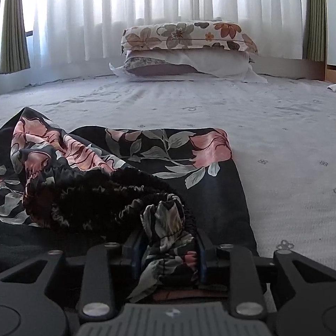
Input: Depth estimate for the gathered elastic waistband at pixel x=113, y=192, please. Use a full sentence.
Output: In camera coordinates, the gathered elastic waistband at pixel x=113, y=192 has a depth of 0.136 meters.
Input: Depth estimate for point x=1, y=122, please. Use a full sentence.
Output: In camera coordinates, point x=1, y=122 has a depth of 0.554 meters.
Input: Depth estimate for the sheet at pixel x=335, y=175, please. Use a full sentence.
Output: In camera coordinates, the sheet at pixel x=335, y=175 has a depth of 0.239 meters.
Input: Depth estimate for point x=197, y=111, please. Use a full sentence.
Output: In camera coordinates, point x=197, y=111 has a depth of 0.534 meters.
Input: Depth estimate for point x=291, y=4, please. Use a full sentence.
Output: In camera coordinates, point x=291, y=4 has a depth of 1.492 meters.
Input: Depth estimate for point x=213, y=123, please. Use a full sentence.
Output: In camera coordinates, point x=213, y=123 has a depth of 0.438 meters.
